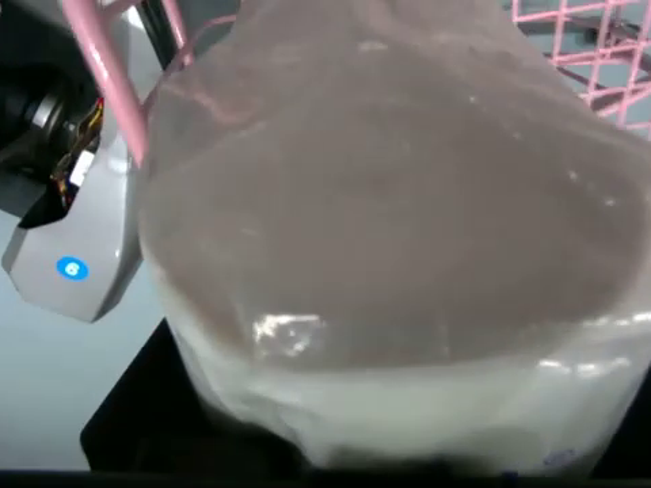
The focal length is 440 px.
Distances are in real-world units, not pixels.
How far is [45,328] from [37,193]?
488 mm

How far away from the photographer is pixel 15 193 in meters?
0.80

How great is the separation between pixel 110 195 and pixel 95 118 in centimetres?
14.5

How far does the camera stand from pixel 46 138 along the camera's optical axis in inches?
26.46

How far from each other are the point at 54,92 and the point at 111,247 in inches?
9.52

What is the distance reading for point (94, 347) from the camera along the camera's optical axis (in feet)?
3.88

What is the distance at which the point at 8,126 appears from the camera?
634 mm

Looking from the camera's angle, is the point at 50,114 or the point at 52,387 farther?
the point at 52,387

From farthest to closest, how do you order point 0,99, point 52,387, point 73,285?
point 52,387
point 73,285
point 0,99

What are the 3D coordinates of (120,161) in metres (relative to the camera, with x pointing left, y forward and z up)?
(0.291, 0.643, 0.116)

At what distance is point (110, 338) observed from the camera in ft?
3.81

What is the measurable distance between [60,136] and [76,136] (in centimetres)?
2.4

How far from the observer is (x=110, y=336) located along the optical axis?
115.6 centimetres

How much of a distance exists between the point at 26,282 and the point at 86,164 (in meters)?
0.24

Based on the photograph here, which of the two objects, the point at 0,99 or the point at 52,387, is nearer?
the point at 0,99

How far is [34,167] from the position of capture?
2.554 ft

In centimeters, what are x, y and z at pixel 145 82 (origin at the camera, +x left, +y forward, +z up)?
(22.8, 57.4, 20.6)

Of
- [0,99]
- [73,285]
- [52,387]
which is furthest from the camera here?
[52,387]

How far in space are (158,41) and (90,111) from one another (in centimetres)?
22.5

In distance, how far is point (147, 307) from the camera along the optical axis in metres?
1.08

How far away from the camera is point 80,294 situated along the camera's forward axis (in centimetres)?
79.0

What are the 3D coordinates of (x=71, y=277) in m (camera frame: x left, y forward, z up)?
(0.428, 0.766, -0.056)
